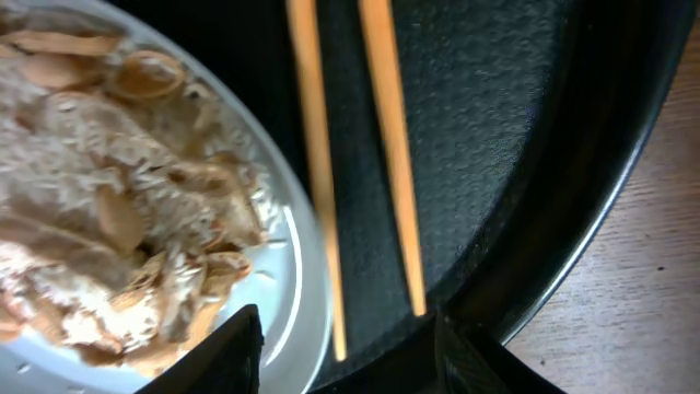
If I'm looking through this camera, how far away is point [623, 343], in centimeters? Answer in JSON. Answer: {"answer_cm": 14.8}
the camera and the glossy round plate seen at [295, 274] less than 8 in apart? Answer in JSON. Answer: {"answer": true}
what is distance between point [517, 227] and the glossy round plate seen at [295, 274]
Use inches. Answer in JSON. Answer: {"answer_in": 3.2}
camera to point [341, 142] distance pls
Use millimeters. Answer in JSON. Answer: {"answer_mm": 117}
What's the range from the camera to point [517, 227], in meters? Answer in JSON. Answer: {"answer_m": 0.124}
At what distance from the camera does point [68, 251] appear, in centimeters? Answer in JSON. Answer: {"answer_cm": 10.8}
